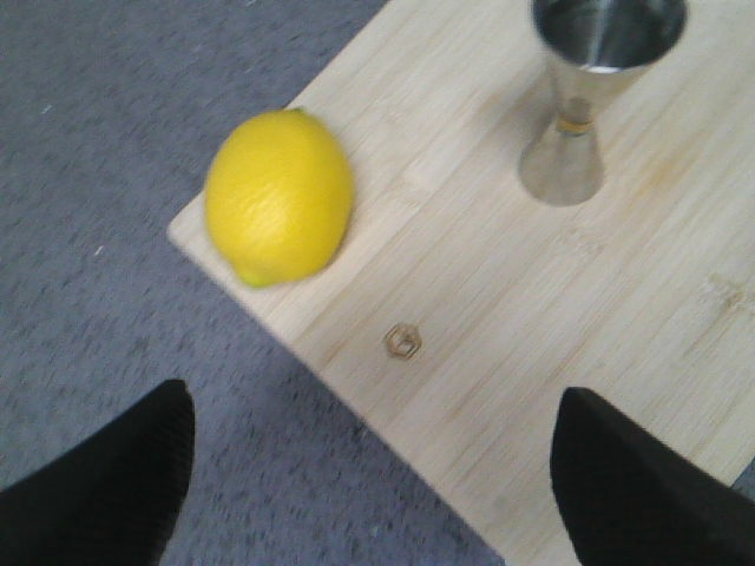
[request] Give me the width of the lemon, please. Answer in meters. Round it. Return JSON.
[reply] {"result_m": 0.06}
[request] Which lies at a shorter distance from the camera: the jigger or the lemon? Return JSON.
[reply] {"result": "jigger"}
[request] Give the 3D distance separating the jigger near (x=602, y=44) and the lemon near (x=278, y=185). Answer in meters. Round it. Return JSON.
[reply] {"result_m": 0.13}
